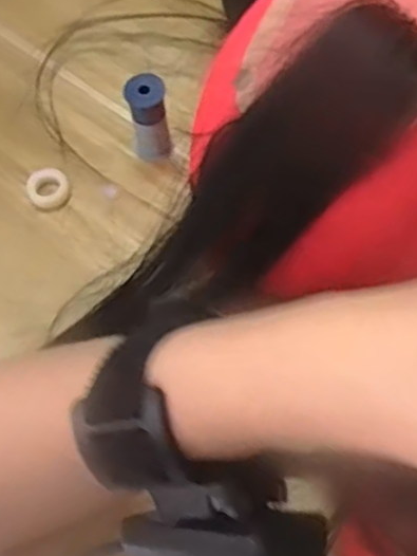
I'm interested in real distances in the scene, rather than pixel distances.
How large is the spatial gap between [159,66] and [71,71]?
0.181ft

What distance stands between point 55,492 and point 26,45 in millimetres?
292

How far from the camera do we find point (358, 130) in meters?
0.31

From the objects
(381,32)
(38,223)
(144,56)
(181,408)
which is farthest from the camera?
(144,56)

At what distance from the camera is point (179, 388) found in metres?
0.20

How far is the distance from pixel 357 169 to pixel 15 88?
24.6 cm

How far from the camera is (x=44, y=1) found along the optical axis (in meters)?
0.49

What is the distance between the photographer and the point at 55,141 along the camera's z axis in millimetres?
447

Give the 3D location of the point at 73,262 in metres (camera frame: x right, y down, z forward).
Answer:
(-0.075, -0.008, 0.412)

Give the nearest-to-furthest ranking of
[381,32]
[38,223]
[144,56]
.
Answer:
[381,32] < [38,223] < [144,56]

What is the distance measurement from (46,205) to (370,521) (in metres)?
0.26

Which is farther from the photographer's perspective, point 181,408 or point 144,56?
point 144,56

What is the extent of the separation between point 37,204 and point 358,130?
0.20 m

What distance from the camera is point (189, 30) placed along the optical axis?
1.585 feet

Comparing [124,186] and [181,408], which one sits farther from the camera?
[124,186]

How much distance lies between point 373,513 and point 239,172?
0.495ft

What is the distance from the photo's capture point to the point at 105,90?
462 mm

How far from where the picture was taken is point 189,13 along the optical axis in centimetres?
49.0

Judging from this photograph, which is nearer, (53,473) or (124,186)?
(53,473)

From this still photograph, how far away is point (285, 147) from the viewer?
0.32m

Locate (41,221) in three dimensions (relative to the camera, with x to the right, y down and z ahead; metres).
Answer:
(-0.095, -0.032, 0.423)

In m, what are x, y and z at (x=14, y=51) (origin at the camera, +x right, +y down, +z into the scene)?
(-0.122, -0.142, 0.473)

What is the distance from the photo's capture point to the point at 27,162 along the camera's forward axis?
17.36 inches
